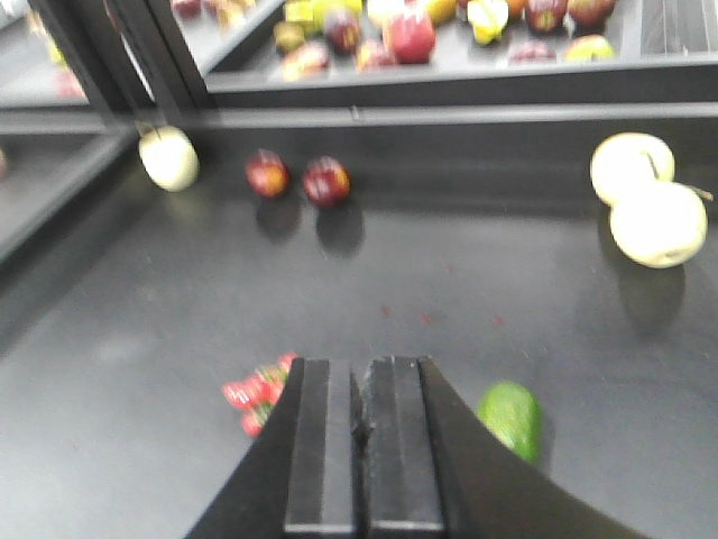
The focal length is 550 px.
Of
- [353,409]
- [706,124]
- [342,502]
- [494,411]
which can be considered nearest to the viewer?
[342,502]

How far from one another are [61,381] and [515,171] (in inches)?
24.79

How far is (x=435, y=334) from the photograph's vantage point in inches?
22.80

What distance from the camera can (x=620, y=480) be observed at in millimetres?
430

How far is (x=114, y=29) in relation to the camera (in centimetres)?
96.7

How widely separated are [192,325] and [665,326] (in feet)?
1.69

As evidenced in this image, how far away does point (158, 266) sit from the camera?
786mm

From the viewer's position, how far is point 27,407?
64.2cm

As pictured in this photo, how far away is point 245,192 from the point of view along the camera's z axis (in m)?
0.88

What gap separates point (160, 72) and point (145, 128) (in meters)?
0.11

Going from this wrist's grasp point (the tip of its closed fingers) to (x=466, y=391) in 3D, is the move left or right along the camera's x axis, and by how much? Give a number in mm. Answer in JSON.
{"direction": "right", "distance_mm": 101}

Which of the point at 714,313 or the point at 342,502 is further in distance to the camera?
the point at 714,313

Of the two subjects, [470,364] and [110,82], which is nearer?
[470,364]

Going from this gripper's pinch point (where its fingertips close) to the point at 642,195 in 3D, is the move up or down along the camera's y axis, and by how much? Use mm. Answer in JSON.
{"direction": "up", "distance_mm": 83}

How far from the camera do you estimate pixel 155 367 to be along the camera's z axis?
63.9 centimetres

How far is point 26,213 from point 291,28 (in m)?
0.73

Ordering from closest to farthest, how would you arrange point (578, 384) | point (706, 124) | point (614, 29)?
point (578, 384), point (706, 124), point (614, 29)

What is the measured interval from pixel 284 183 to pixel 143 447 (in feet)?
1.34

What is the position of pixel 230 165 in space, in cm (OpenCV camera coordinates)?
(-22.0, -14.4, 95.0)

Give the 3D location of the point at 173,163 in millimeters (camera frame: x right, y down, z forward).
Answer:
(-298, -138, 894)

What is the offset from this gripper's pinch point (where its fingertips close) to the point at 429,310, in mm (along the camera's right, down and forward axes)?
(77, 37, 485)

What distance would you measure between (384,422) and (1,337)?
78.9cm

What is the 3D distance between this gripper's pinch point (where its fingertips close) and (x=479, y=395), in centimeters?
42.1

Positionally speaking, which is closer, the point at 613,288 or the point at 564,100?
the point at 613,288

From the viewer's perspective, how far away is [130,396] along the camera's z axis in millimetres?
616

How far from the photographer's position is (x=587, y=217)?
0.66 meters

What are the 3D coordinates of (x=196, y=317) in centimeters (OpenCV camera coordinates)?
(-20.0, 8.4, 68.7)
